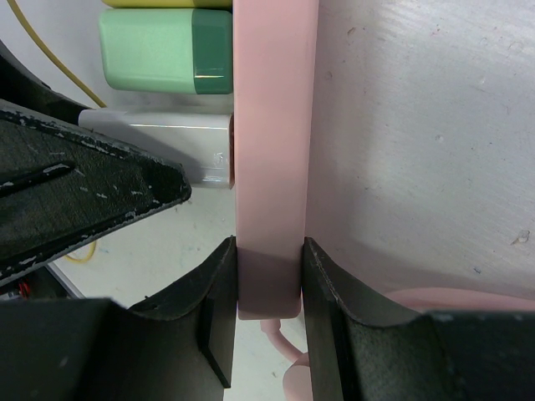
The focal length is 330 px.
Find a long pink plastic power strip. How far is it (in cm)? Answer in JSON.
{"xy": [273, 29], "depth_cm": 10.2}
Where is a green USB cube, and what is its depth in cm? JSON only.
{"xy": [175, 50], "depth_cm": 10.7}
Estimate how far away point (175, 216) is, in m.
0.22
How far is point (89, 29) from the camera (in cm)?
21.5
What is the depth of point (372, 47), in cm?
12.6
